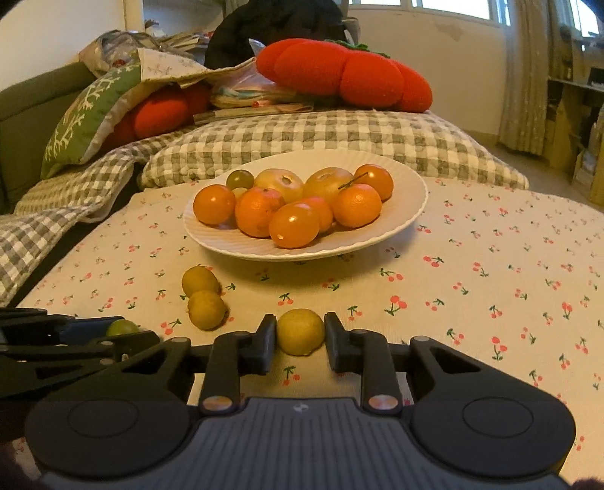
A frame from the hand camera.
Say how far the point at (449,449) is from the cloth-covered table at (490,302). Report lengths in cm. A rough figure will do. 17 centimetres
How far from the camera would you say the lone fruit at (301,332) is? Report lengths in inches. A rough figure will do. 6 inches
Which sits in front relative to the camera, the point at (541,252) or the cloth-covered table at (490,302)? the cloth-covered table at (490,302)
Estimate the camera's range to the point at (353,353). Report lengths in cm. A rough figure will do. 10 centimetres
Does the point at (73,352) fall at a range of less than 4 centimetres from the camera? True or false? false
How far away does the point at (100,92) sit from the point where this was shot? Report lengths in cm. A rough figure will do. 39 centimetres
